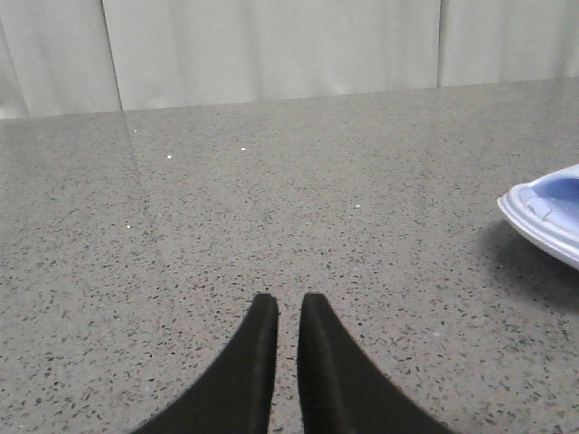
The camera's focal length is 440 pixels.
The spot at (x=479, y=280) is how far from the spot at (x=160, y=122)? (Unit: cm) 41.7 centimetres
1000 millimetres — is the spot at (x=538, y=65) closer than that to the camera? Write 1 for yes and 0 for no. 1
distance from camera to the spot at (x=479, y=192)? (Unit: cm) 33.7 centimetres
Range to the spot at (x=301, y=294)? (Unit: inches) 9.4 inches
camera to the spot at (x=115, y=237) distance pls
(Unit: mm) 303 millimetres
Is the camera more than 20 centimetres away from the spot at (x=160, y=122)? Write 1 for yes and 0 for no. 1
